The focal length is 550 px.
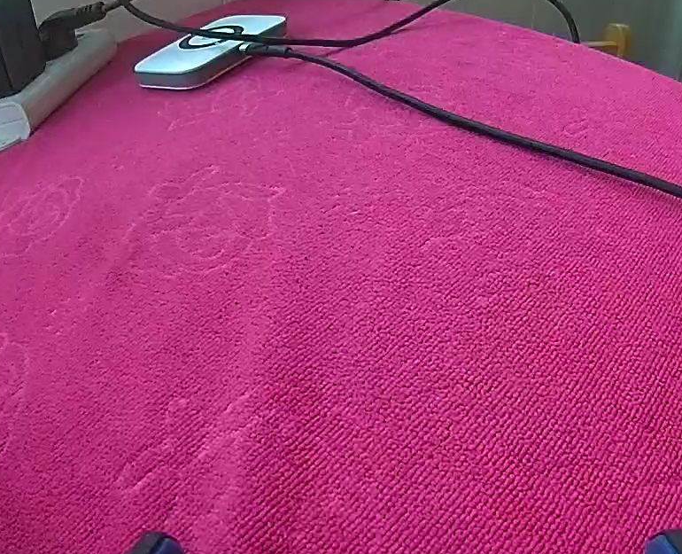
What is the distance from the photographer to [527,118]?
0.228 meters

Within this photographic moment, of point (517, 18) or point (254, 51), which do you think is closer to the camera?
point (254, 51)

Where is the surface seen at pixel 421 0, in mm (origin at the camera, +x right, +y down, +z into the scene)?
(91, -366, 645)

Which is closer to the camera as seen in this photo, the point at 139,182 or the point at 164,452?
the point at 164,452

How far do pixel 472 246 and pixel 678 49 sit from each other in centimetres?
186.2

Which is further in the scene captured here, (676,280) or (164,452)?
(676,280)

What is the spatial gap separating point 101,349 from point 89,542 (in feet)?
0.204

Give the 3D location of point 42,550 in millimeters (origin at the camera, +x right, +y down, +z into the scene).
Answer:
(-79, 64, 111)

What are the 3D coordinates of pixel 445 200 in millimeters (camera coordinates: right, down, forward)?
(36, -27, 188)

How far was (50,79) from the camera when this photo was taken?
30.6cm

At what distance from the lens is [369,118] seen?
0.782ft

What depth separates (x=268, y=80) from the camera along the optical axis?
0.943 feet

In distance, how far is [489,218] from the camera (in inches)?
7.04

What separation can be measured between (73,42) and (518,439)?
1.241 ft

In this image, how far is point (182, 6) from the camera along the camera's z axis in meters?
0.433

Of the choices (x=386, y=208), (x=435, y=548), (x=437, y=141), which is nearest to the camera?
(x=435, y=548)

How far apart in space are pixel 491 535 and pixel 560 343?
5.8 centimetres

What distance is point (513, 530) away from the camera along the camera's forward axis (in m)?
0.103

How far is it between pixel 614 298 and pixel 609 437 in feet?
0.159

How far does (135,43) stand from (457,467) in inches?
16.33

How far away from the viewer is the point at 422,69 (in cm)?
27.6

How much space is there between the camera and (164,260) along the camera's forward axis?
0.183 metres

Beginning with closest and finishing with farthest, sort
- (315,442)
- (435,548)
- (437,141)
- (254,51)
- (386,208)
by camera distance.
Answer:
(435,548)
(315,442)
(386,208)
(437,141)
(254,51)
